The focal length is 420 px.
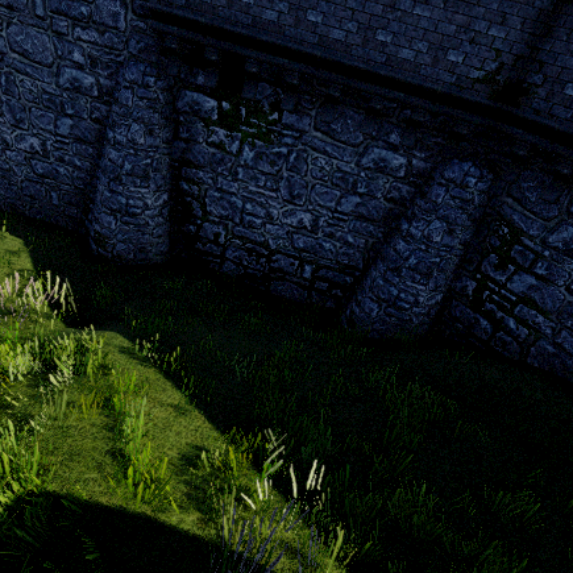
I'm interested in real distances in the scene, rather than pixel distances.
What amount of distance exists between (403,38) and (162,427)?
29.5 feet

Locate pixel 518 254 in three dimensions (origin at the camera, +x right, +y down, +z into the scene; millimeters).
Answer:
(5268, -660, 10120)

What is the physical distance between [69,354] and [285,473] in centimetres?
443

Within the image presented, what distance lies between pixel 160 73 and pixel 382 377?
9.25 metres

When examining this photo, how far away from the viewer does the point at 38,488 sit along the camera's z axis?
13.5ft

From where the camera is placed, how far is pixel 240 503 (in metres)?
5.09

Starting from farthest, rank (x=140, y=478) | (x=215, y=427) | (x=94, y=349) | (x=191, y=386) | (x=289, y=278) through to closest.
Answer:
(x=289, y=278), (x=94, y=349), (x=191, y=386), (x=215, y=427), (x=140, y=478)

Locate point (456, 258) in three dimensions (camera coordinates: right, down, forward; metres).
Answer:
(4.14, -0.62, 10.76)

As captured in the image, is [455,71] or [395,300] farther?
[395,300]

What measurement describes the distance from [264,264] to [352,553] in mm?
9402

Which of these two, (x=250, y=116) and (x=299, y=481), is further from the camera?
(x=250, y=116)

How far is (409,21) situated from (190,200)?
22.5 ft

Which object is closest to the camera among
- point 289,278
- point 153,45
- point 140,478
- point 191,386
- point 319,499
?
point 140,478

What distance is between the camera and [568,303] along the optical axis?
9.36 metres

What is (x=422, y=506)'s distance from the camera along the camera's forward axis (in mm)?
5899

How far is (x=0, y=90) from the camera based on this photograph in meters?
12.2

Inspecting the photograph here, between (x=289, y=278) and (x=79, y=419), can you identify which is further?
(x=289, y=278)

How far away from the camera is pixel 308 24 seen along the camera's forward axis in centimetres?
968

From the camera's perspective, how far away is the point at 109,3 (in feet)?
34.9

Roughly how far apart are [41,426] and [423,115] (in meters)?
9.79

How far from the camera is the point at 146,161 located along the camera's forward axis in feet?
37.2

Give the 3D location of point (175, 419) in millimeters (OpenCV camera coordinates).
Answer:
(-1718, 2066, 6233)

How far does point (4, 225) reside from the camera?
11.9 m
